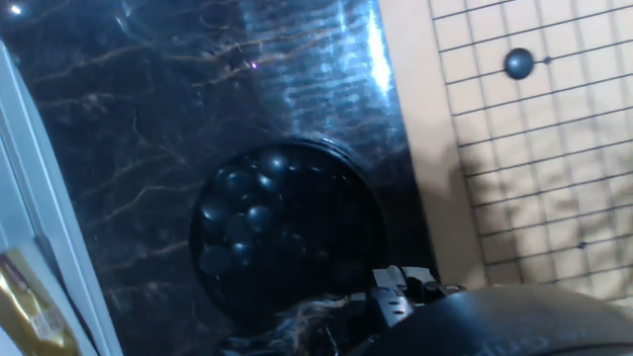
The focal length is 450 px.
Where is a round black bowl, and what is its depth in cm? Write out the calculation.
Position in the image: (289, 236)
Edges: (194, 265), (373, 194)
Span in the image = √((373 - 194)² + (265 - 194)²) = 193 px
True span ≈ 12.3 cm
Distance from the camera = focal length × true span / span in the image = 450 × 12.3 / 193 = 28.7 cm
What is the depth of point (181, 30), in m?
0.32
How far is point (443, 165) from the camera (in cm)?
32.5
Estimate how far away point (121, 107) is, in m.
0.33
